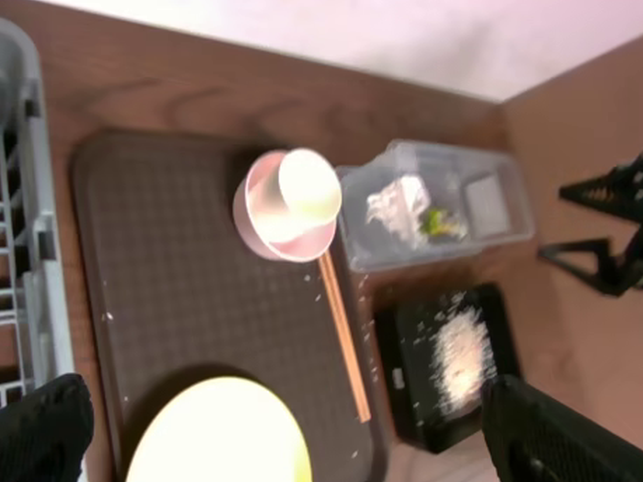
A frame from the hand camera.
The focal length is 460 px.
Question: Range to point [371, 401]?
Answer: The camera is 54.4 cm from point [371, 401].

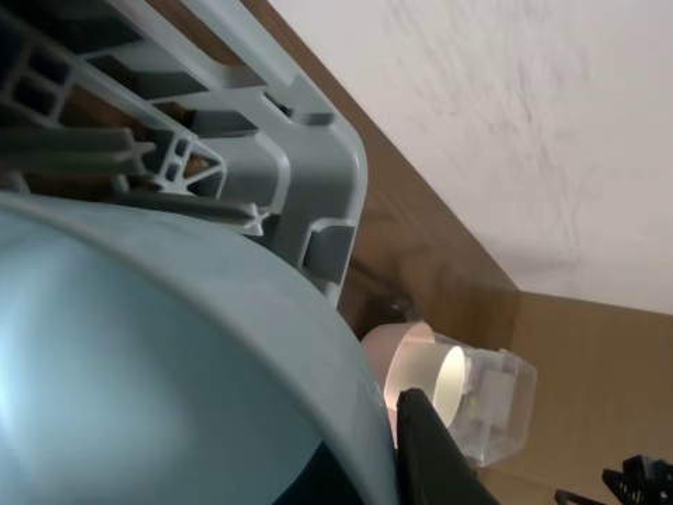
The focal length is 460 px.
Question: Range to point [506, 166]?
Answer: The camera is 44.1 cm from point [506, 166].

